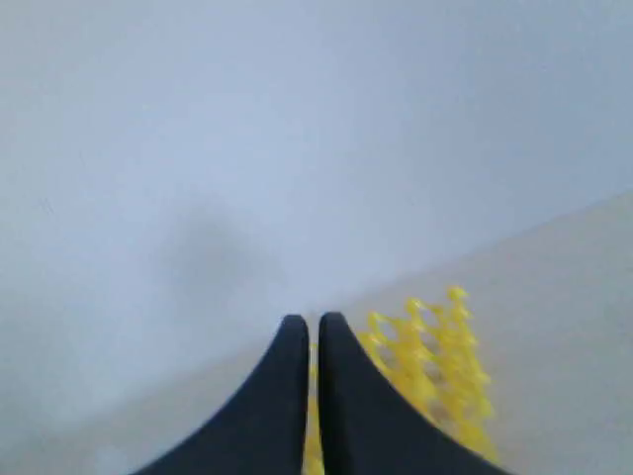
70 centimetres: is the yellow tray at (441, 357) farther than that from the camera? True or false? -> False.
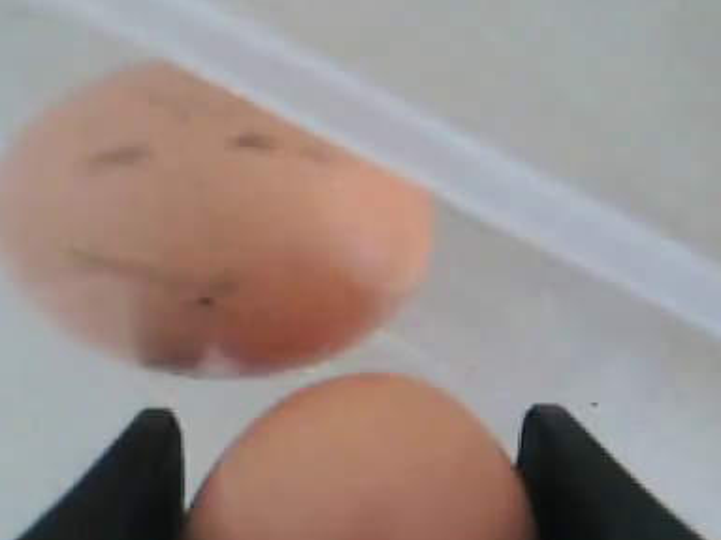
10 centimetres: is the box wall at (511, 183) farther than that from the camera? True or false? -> True.
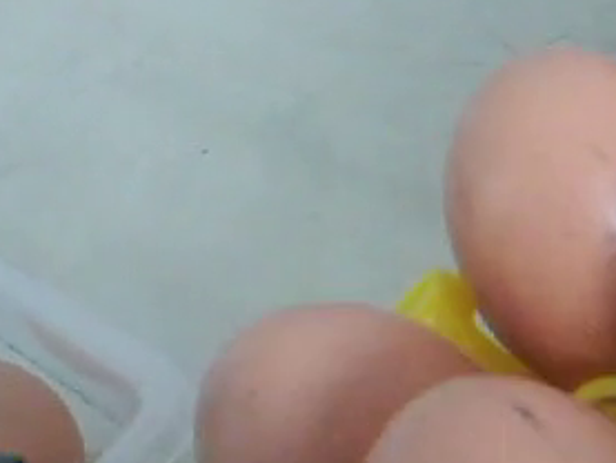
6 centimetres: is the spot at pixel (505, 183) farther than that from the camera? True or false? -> True.
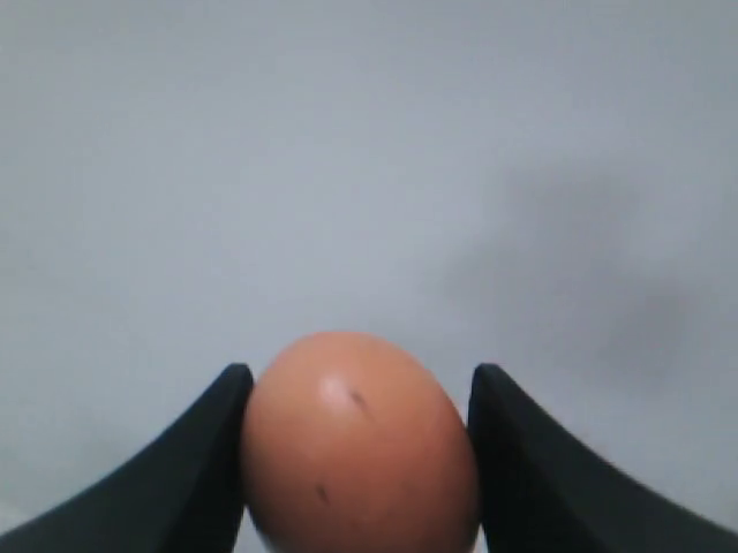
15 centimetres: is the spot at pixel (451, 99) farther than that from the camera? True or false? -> True.
